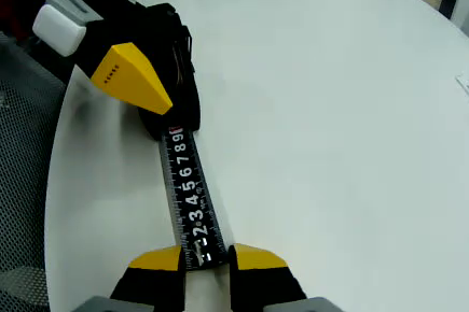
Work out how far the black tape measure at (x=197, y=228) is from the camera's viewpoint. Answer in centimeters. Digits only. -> 11.8
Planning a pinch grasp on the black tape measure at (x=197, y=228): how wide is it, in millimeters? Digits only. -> 24
